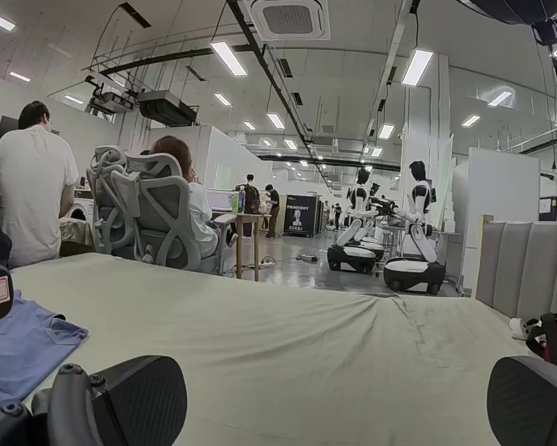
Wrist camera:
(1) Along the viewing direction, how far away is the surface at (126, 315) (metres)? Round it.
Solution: 0.65 metres
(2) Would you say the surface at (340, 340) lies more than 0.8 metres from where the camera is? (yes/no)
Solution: no
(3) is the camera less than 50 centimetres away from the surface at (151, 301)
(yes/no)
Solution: no
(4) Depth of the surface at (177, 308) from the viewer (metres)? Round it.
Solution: 0.75 metres
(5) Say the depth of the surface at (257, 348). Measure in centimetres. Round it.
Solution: 56 centimetres
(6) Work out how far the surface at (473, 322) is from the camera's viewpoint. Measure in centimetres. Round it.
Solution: 65 centimetres
